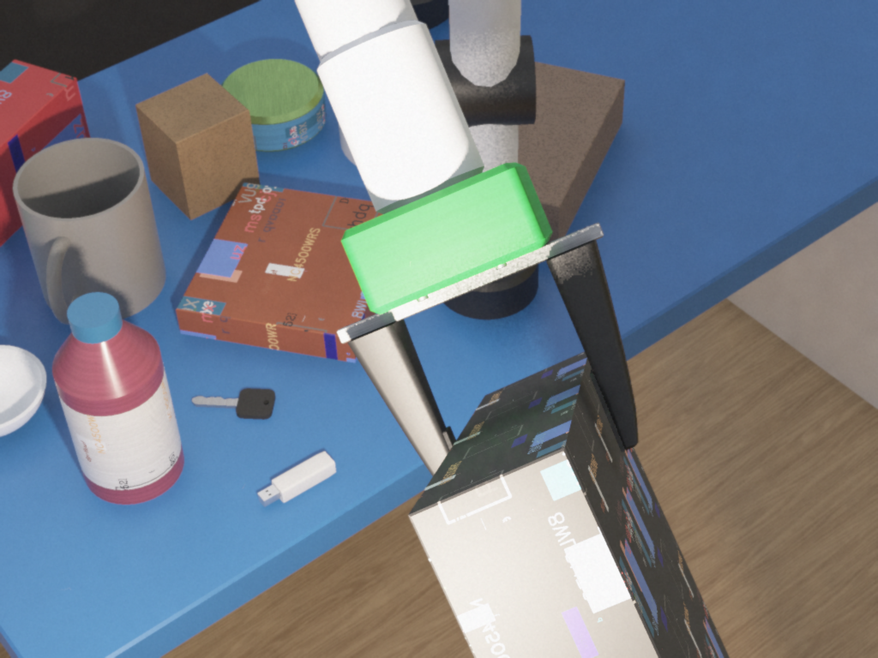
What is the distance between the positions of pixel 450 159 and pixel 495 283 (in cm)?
45.4

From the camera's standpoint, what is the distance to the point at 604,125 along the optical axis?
1.18 meters

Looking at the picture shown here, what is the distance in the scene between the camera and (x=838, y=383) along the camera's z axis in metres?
2.09

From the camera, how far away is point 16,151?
1.14 meters

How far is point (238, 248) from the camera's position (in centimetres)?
111.1

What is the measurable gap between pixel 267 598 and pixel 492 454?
53.41 inches

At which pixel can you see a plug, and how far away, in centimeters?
(298, 479), 97.6 centimeters

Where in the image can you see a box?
[198,145]

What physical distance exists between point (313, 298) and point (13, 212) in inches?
10.10

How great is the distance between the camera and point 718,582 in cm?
186.6

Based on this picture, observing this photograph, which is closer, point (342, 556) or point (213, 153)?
point (213, 153)

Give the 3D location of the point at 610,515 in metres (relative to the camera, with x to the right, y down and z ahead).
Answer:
(0.060, 0.066, 0.544)

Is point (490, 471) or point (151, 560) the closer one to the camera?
point (490, 471)

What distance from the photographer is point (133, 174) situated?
109.5 cm

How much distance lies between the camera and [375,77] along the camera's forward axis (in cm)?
60.8

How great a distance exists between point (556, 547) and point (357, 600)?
1.39 meters

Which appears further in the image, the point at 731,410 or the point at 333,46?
the point at 731,410

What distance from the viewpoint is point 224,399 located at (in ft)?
3.40

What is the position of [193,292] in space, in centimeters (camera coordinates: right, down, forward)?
(-17.2, -2.5, 108.1)
